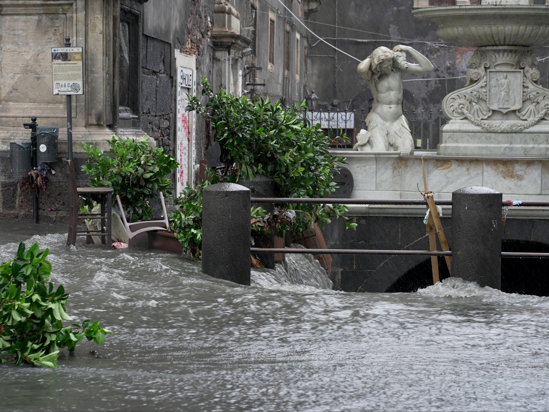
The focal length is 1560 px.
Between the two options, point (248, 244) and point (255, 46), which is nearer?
point (248, 244)

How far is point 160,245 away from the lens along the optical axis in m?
15.7

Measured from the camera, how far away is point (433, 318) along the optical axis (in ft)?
34.8

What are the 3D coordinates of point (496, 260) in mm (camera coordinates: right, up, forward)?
(1730, -423, 12156)

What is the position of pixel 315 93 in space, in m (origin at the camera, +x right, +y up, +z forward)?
(1.85, 5.08, 70.50)

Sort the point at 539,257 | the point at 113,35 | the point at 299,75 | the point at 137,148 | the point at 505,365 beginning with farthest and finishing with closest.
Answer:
the point at 299,75, the point at 113,35, the point at 137,148, the point at 539,257, the point at 505,365

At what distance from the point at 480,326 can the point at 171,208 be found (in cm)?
1304

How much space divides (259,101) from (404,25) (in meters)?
55.0

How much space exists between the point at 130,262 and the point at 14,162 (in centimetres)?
543

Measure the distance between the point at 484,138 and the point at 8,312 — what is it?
15.9 m

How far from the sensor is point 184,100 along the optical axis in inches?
1144

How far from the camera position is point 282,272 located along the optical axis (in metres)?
15.4

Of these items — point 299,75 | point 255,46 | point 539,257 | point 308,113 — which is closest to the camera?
point 539,257

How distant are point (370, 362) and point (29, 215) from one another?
38.9 feet

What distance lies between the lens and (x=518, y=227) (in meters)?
21.7

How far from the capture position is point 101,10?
19625mm

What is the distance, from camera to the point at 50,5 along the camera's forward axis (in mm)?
19766

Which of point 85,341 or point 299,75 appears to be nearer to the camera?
point 85,341

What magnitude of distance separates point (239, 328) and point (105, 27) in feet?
34.2

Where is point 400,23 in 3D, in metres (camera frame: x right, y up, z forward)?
(5.70, 8.27, 70.62)

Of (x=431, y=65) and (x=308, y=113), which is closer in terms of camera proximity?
(x=431, y=65)

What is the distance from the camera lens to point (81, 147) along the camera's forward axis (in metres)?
16.9

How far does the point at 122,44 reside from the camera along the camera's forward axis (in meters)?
21.8
